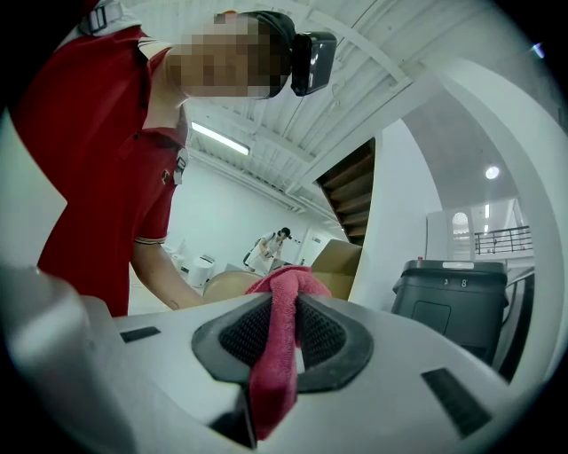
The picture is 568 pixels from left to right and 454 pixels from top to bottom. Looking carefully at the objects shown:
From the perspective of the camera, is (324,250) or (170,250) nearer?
(324,250)

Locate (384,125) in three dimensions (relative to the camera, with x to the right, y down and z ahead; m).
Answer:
(1.004, -1.027, 0.981)

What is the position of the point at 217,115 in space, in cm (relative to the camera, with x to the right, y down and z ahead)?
(-112.0, -182.2, 168.7)

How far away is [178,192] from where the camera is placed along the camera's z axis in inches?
114.58

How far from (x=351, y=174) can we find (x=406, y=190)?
3.266 feet

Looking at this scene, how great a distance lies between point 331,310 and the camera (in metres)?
0.070

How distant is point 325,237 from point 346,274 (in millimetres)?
3439

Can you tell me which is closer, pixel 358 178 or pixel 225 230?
pixel 358 178

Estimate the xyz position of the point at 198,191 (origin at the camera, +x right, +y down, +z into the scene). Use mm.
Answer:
(-2312, -930, 3106)

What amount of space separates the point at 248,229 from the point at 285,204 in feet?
4.233

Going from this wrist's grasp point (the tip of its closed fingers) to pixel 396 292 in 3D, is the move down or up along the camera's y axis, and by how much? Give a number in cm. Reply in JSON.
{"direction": "down", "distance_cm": 29.9}

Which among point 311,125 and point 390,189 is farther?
point 311,125

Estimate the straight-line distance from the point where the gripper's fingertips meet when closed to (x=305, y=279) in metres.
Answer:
0.026

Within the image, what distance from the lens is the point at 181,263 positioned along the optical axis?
8.374 feet

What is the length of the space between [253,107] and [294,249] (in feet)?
11.488

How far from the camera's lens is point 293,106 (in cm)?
142.1

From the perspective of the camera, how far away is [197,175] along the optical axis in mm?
3128

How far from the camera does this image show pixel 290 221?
12.987 feet

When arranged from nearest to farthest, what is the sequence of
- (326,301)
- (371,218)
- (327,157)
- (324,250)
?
(326,301), (324,250), (371,218), (327,157)

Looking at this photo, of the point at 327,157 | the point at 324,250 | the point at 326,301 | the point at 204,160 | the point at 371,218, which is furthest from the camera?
the point at 204,160

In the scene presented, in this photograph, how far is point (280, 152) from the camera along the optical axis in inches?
90.98

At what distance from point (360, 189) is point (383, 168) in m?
1.107

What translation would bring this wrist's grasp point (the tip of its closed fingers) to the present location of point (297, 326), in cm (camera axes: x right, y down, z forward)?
(1.7, 3.1, -1.1)

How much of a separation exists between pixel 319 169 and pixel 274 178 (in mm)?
1483

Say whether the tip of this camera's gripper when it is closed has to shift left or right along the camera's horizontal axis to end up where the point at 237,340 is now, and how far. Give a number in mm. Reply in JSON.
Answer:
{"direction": "left", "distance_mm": 20}

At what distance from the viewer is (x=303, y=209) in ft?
11.750

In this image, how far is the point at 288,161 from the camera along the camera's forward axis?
248.0cm
